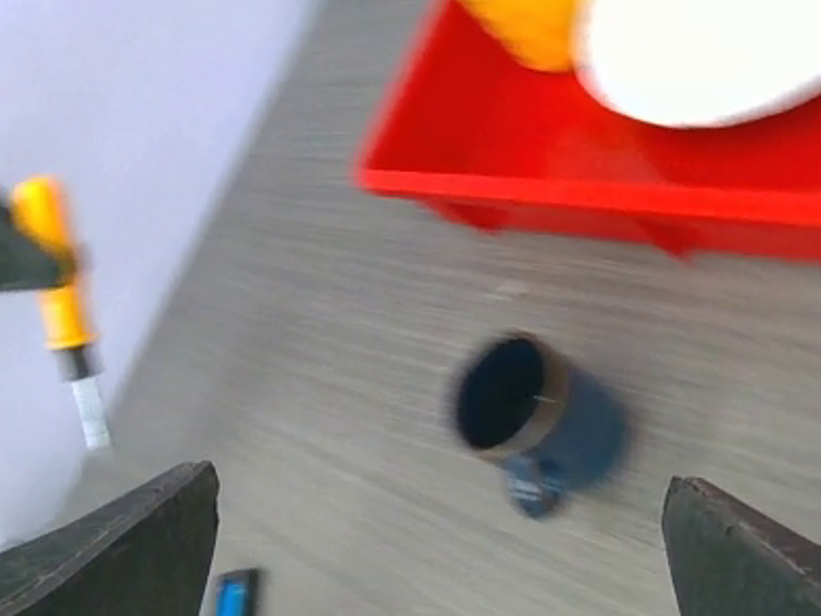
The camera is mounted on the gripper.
The side-to-side move that centers the gripper on the screwdriver is 172 millimeters left.
In camera coordinates, the screwdriver has a depth of 341 millimeters.
